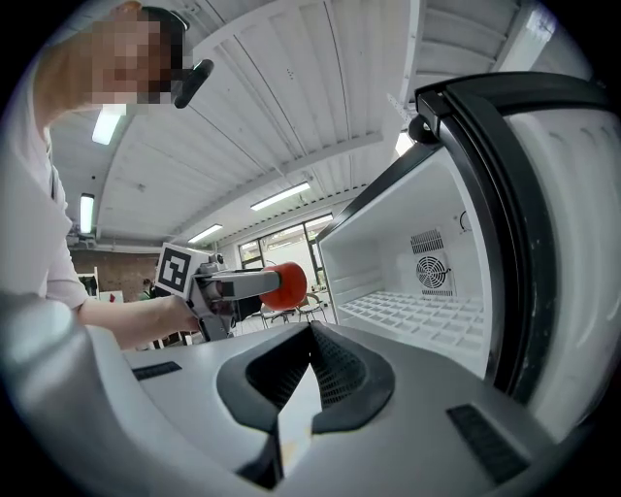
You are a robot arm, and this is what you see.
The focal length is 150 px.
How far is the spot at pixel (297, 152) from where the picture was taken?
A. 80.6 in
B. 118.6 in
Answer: A
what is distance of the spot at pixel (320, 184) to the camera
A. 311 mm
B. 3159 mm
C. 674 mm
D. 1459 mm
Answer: B
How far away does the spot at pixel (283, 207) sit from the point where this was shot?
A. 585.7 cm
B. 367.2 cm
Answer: B
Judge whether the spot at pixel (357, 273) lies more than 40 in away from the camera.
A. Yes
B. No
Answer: B
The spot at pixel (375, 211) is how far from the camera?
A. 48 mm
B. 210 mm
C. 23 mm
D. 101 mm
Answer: B
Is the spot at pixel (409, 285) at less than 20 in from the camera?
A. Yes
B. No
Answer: A
